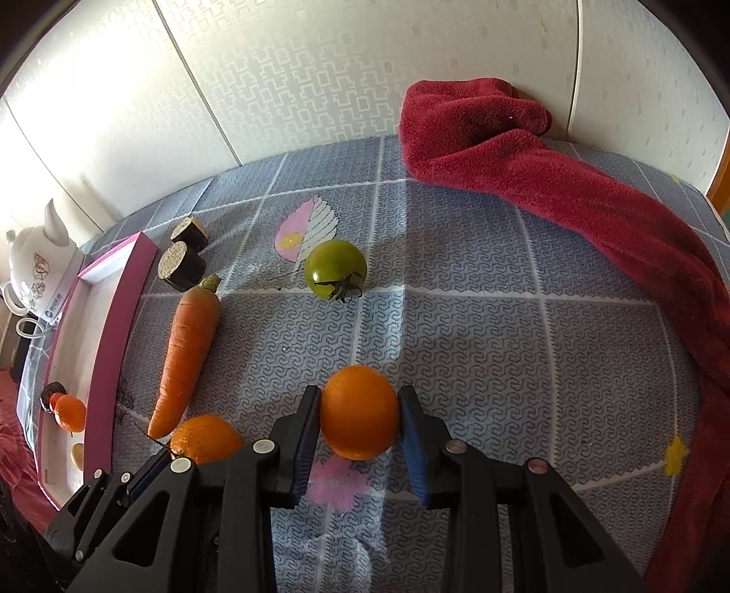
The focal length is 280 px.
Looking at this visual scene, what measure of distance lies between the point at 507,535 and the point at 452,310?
0.389 feet

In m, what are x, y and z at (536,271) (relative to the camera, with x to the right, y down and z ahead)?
(0.106, -0.028, 0.141)

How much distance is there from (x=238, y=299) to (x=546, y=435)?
0.198m

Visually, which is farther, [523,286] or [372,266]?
[372,266]

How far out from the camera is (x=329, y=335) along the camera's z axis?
0.151m

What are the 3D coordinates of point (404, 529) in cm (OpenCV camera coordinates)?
(2.0, 9.4, 9.8)

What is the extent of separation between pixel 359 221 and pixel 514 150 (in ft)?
0.396

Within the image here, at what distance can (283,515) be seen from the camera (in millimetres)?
109

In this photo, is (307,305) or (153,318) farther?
(153,318)

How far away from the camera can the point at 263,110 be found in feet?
0.735

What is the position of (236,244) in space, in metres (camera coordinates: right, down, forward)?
(-0.099, -0.060, 0.207)

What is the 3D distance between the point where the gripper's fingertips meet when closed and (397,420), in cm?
2.8

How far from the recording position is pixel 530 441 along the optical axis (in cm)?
10.3

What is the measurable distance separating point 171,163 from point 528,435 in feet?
1.486

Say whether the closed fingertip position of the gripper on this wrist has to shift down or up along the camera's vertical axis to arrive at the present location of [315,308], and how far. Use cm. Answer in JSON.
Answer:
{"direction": "up", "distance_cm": 4.2}

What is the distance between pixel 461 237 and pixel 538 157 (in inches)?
3.17

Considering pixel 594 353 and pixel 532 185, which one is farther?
pixel 532 185

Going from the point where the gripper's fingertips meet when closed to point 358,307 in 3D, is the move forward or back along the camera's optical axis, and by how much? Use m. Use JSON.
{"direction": "forward", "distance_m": 0.026}

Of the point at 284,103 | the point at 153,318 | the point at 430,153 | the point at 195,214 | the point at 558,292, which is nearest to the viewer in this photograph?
the point at 558,292

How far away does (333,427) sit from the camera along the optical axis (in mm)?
101

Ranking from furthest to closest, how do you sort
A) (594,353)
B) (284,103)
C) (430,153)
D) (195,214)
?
(195,214) → (284,103) → (430,153) → (594,353)

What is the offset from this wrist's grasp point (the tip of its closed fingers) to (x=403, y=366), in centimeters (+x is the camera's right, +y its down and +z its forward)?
(2.1, -1.3, 0.5)

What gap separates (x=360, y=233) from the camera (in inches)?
7.16

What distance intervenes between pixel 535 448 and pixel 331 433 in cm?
9.4

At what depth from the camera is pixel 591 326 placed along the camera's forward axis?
0.388 ft

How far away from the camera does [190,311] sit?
0.148m

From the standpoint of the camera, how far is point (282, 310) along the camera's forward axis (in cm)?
16.5
